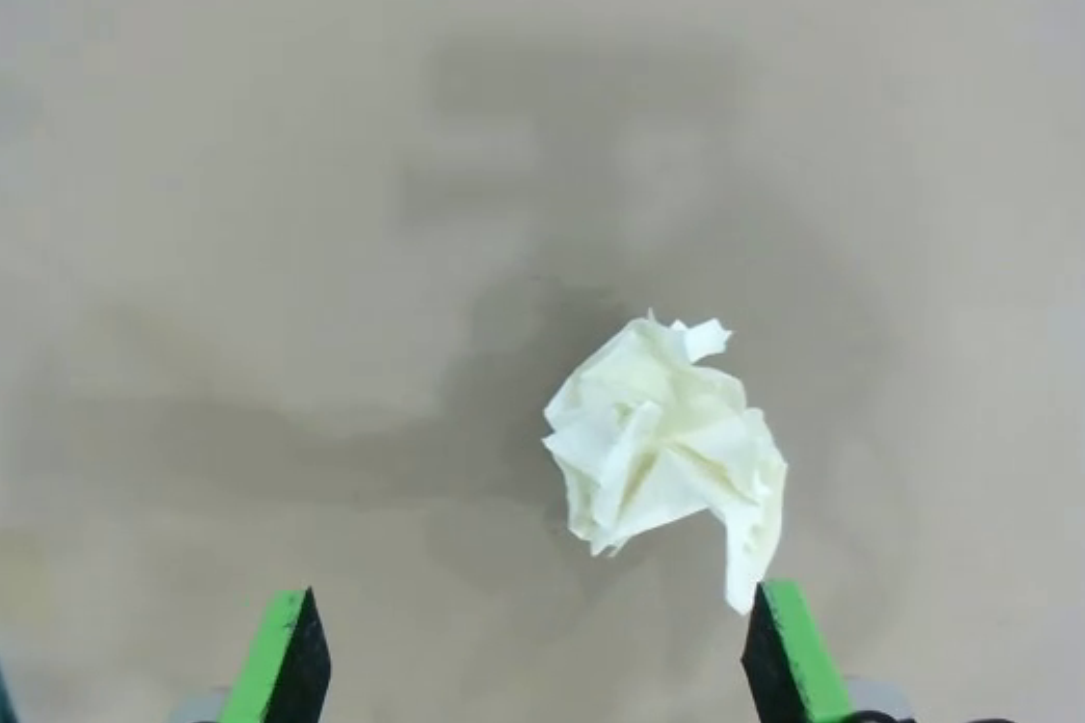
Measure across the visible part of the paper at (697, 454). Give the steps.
Actual size ≈ 6.1 cm
Opposite edges: (555, 397), (782, 488)
Size in pixels = √((782 - 555)² + (488 - 397)²) = 245 px
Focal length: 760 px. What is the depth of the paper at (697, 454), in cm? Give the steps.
Distance = focal length × actual size / size in pixels = 760 × 6.1 / 245 = 18.9 cm
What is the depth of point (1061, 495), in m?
0.210
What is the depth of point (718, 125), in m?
0.184
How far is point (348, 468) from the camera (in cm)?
20.4
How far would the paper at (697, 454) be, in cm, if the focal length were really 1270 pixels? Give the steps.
Distance = focal length × actual size / size in pixels = 1270 × 6.1 / 245 = 31.6 cm
